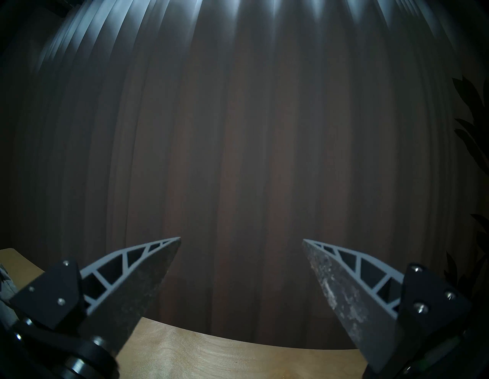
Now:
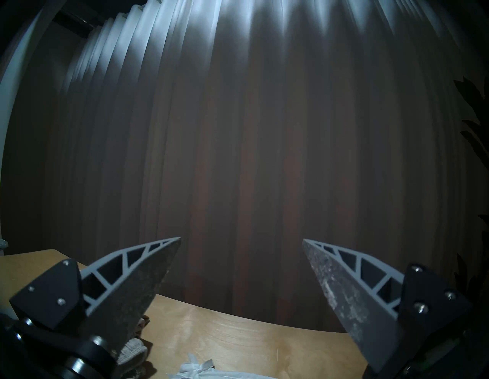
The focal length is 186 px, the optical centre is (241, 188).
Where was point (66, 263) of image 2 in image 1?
on the gripper
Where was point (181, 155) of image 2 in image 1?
[155, 140]
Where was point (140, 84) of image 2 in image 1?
[112, 61]
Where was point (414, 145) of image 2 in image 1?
[407, 140]
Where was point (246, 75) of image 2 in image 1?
[232, 53]
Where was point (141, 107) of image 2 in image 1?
[111, 85]
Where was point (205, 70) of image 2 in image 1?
[185, 46]
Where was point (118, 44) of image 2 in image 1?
[94, 21]
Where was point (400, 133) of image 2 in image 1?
[393, 127]
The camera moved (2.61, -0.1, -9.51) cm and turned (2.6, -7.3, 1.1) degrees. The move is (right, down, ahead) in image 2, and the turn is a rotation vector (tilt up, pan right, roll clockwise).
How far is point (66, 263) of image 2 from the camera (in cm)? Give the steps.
Match in image 1: it moves with the camera, so can't triangulate
Depth: about 5.4 cm
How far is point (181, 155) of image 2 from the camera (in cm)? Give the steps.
Match in image 1: (155, 140)
Lens distortion: small
With the camera's turn undone = (155, 140) rotated by (-2.6, 7.3, -1.1) degrees = (182, 152)
Parallax in y = 152 - 155 = -3 px, too small to triangulate
Depth: about 105.5 cm
